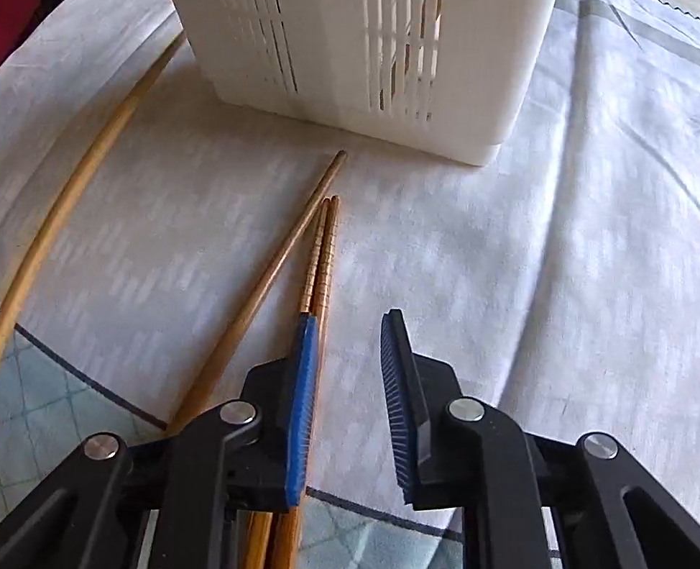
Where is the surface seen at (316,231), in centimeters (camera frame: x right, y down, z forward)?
(-1.2, -1.9, 15.9)

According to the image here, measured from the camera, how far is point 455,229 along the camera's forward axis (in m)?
0.158

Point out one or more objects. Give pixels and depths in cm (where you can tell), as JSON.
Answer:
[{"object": "light wooden chopstick", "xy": [44, 236]}, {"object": "table", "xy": [669, 251], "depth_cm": 14.7}]

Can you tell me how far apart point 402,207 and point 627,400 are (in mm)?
110

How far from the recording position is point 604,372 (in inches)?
5.28

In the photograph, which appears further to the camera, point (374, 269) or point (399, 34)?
point (374, 269)

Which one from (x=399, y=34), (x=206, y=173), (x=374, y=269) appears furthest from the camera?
(x=206, y=173)

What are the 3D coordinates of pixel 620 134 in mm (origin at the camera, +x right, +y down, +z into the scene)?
(127, -65, 170)

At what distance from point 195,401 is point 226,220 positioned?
7.0 cm

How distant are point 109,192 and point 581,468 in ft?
0.647

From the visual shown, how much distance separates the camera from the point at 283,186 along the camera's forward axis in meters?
0.169

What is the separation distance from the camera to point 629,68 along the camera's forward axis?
0.186m

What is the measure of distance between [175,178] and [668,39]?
0.992 ft

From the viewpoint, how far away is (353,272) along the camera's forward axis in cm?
15.4

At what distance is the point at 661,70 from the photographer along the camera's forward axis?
0.609 feet

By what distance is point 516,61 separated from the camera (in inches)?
4.38

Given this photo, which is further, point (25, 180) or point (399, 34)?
point (25, 180)

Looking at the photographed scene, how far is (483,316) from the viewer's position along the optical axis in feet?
0.477
